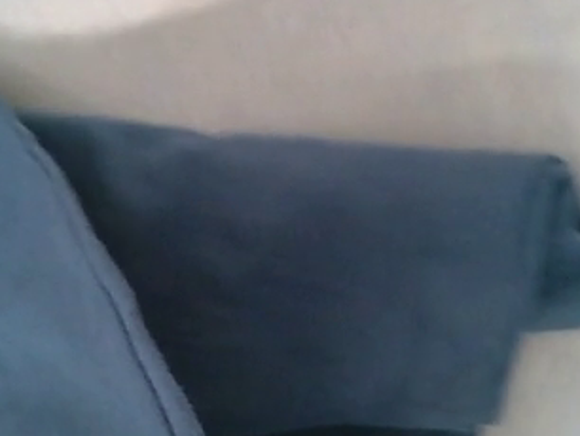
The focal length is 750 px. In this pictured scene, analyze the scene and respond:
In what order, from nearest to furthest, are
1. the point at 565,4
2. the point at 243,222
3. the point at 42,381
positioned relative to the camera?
the point at 565,4, the point at 243,222, the point at 42,381

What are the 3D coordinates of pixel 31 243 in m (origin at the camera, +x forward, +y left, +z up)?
(0.249, 0.088, -0.009)

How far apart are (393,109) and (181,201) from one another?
0.07 m

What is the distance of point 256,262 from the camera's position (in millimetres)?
221

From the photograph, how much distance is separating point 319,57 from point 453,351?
0.291 feet

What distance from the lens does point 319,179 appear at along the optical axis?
211 mm

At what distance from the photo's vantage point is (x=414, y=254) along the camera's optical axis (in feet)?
0.65

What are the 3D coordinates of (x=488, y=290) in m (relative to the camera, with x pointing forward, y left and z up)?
(0.189, -0.050, -0.018)

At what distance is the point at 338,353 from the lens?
210 millimetres

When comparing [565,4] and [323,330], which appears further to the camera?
[323,330]

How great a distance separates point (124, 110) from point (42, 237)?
0.166 feet

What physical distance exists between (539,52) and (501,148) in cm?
2.4

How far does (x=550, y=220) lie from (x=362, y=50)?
0.220 feet

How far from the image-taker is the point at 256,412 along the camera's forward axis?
222 mm

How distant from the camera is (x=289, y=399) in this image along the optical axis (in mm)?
218

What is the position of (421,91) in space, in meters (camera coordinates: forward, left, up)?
(0.198, -0.034, 0.033)

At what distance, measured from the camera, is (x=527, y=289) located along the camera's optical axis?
18.4cm

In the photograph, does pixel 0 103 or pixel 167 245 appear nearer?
pixel 167 245

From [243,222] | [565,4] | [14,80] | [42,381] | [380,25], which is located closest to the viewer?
[565,4]

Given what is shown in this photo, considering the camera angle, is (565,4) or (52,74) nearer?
(565,4)

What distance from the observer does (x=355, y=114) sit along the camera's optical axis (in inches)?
8.18

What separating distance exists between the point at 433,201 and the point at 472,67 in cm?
3.5

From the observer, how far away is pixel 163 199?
235 millimetres
